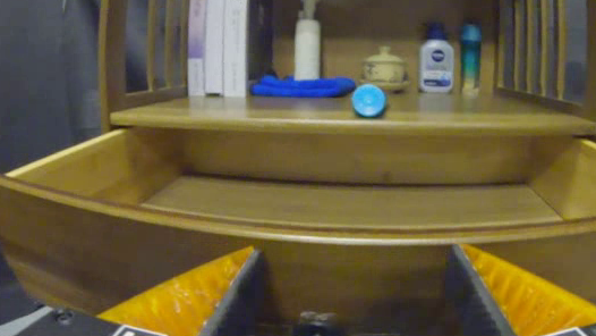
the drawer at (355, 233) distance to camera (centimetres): 14.8
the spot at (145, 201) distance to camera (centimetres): 41.0
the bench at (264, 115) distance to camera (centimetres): 35.9
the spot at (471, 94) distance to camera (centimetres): 56.8
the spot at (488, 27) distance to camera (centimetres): 56.6
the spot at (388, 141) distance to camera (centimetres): 42.5
